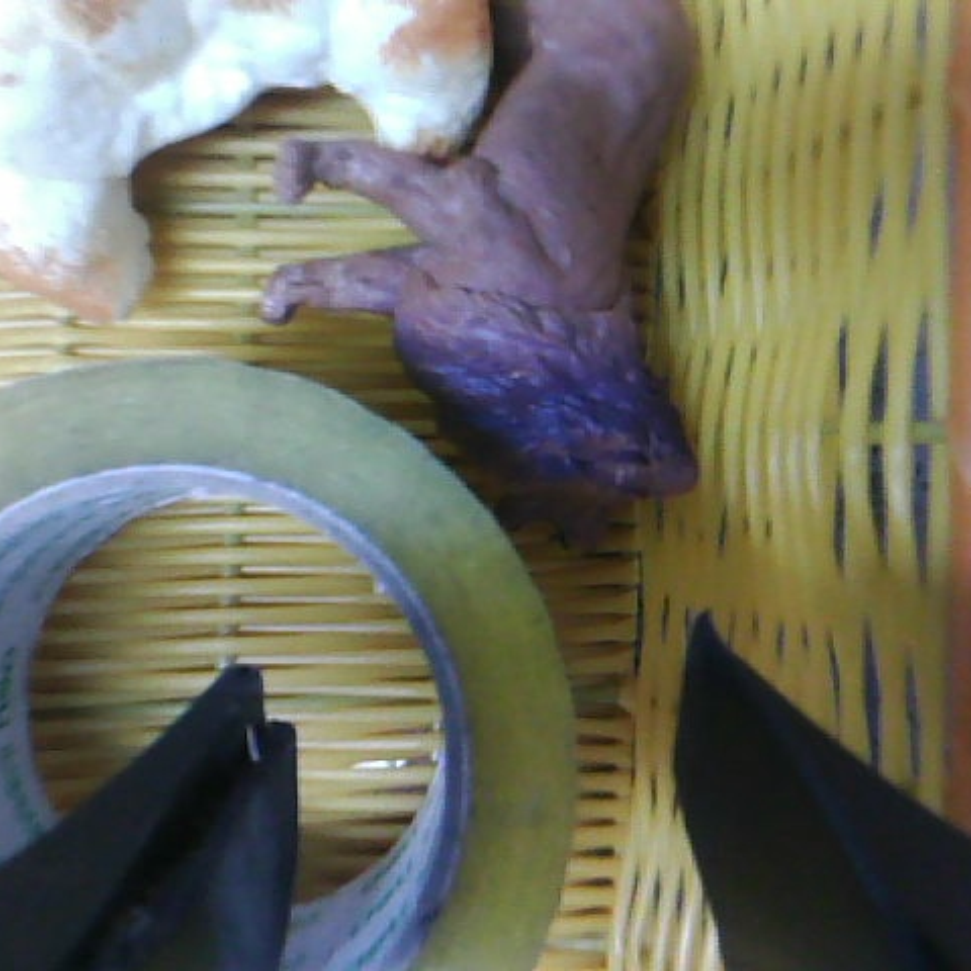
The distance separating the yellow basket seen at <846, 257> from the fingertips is 8.3 cm.
